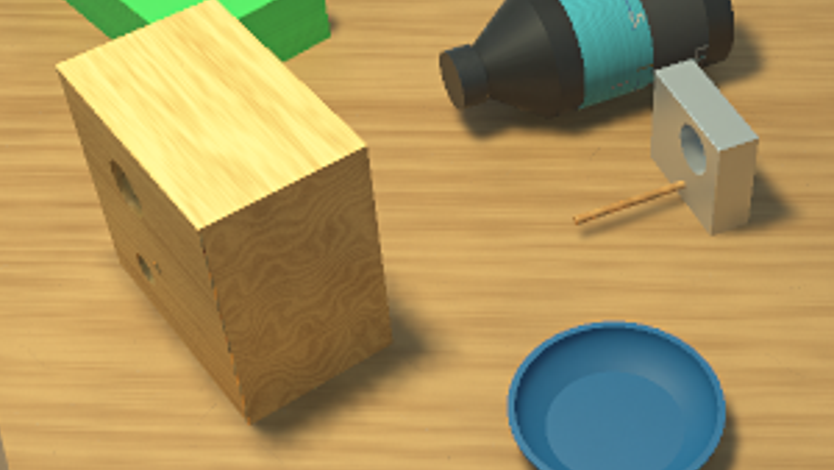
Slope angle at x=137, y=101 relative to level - 0°
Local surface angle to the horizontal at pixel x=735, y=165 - 90°
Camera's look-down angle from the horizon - 46°
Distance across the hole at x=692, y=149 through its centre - 24 mm
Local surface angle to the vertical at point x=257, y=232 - 0°
